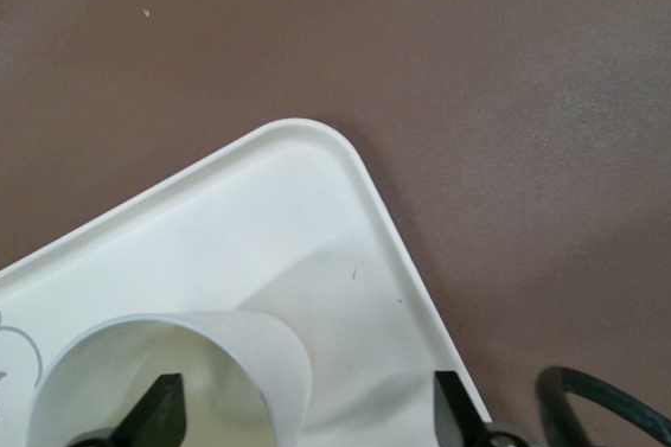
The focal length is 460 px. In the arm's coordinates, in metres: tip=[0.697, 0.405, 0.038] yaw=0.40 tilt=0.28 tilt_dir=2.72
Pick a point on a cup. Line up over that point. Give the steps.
Cup: at (242, 362)
Going straight down, the gripper lands at: (308, 382)
Gap right in the picture ≈ -0.007 m
Gap up in the picture ≈ 0.016 m
Picture right, in the arm's axes = (cos(yaw), sin(yaw)) = (cos(0.40), sin(0.40)) = (0.921, 0.389)
Picture up, in the arm's axes = (-sin(yaw), cos(yaw)) = (-0.389, 0.921)
Move = gap right · picture right + gap up · picture up = -0.007 · (0.921, 0.389) + 0.016 · (-0.389, 0.921) = (-0.013, 0.012) m
Target = tip + move = (0.697, 0.405) + (-0.013, 0.012) = (0.684, 0.417) m
Length of the move = √((-0.013)² + 0.012²) = 0.018 m
Lined up before the move (within 0.02 m)? 0.018 < 0.02, so yes
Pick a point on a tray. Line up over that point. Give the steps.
Tray: at (276, 225)
Going straight down, the gripper lands at: (308, 382)
Gap right in the picture ≈ -0.023 m
Gap up in the picture ≈ 0.060 m
Picture right, in the arm's axes = (cos(yaw), sin(yaw)) = (cos(0.40), sin(0.40)) = (0.921, 0.389)
Picture up, in the arm's axes = (-sin(yaw), cos(yaw)) = (-0.389, 0.921)
Move = gap right · picture right + gap up · picture up = -0.023 · (0.921, 0.389) + 0.060 · (-0.389, 0.921) = (-0.045, 0.046) m
Target = tip + move = (0.697, 0.405) + (-0.045, 0.046) = (0.652, 0.451) m
Length of the move = √((-0.045)² + 0.046²) = 0.064 m
Lined up before the move (within 0.02 m)? 0.064 ≥ 0.02, so no
